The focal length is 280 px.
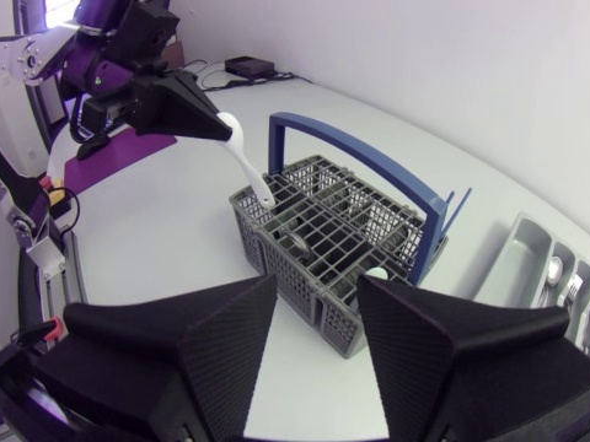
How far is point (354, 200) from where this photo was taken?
0.33 metres

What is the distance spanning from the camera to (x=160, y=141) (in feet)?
2.21

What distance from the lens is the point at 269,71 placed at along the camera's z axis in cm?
101.4

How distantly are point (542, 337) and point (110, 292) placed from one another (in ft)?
1.59

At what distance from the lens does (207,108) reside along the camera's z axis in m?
0.22

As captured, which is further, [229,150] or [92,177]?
[92,177]

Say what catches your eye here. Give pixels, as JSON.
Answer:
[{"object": "thin white utensil", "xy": [248, 166]}]

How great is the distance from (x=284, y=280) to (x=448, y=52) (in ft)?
2.17

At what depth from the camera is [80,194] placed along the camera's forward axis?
1.757 feet

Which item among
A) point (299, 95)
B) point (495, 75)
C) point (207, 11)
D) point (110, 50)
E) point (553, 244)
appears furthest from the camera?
point (207, 11)

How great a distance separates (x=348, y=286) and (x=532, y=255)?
41.0 centimetres

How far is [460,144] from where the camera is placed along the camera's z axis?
0.64 meters

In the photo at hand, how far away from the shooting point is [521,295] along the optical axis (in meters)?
0.33

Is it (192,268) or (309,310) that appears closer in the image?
(309,310)

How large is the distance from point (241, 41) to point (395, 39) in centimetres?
86.5

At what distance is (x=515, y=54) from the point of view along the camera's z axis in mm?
393

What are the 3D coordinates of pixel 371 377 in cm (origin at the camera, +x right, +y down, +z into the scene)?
(8.6, 18.7, 28.4)

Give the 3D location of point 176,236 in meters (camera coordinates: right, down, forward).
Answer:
(-0.202, 0.028, 0.445)
